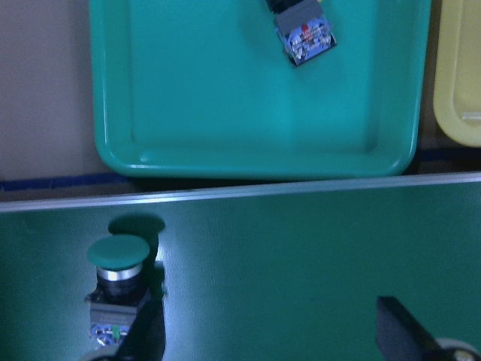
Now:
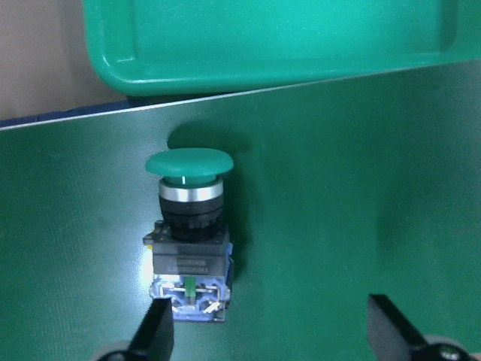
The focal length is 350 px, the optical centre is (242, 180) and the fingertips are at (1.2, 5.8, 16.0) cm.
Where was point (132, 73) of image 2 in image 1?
[129, 158]
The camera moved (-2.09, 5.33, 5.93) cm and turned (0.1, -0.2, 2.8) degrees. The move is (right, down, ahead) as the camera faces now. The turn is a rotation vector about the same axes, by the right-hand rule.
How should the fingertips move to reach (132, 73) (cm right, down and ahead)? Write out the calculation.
Same point in image 1: (129, 158)
Lens distortion: small
Without the rotation = (129, 158) rotated by (-0.1, 0.2, -2.8) degrees = (129, 164)
Disparity in y = 164 - 73 = 91 px
Pixels from centre = 164 - 180 = -16 px
Depth = (focal length * move down - pixels from centre * move ahead) / disparity = (350 * 5.33 - (-16) * 5.93) / 91 = (1865.5 - (-94.88)) / 91 = 1960.38 / 91 = 21.5 cm
Right of the camera = (x - centre x) * depth / focal length = (132 - 242) * 21.5 / 350 = -6.8 cm
Down from the camera = (y - centre y) * depth / focal length = (73 - 180) * 21.5 / 350 = -6.6 cm
Offset = (right, down, depth) - fingertips = (-6.8, -6.6, 21.5) - (1.2, 5.8, 16.0) = (-8.0, -12.4, 5.5) cm
Between the fingers? no
